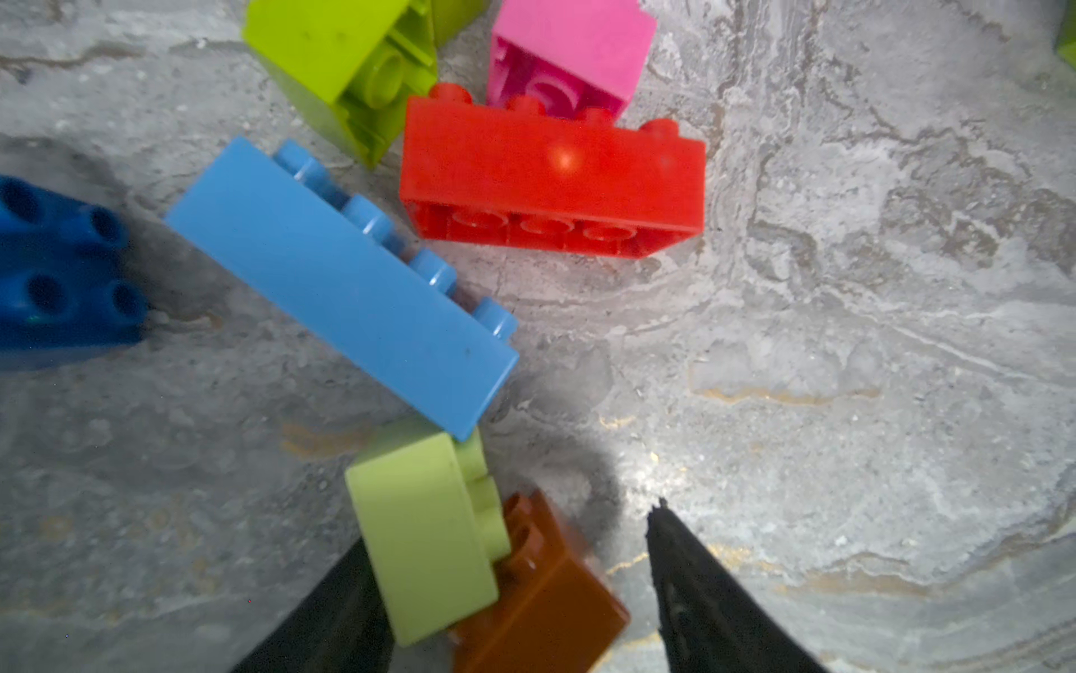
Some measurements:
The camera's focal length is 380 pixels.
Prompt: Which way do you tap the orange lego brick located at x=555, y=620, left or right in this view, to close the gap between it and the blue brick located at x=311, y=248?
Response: left

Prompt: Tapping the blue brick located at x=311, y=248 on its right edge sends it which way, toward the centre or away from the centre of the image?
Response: away from the centre

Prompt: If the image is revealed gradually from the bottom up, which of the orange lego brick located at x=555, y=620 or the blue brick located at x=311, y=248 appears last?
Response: the blue brick

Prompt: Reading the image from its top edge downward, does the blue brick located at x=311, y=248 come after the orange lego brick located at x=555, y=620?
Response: no

